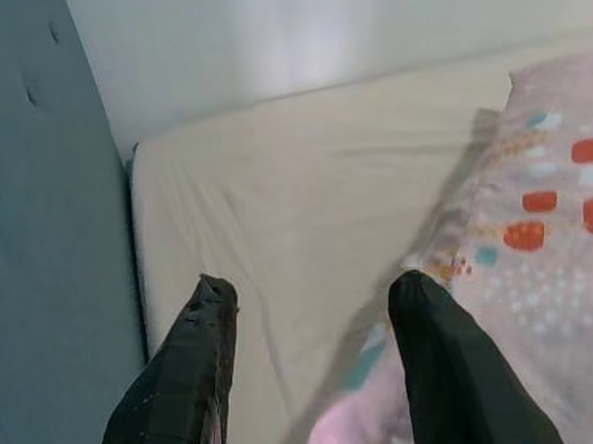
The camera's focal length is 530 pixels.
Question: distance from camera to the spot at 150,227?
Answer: 27.9 in

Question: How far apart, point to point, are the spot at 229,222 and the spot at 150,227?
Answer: 4.3 in

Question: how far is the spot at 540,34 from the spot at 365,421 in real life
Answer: 39.1 in

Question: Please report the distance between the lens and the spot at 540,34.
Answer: 42.8 in

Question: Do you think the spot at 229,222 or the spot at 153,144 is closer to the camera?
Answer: the spot at 229,222

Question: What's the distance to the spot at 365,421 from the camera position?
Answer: 13.7 in

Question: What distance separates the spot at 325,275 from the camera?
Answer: 23.9 in

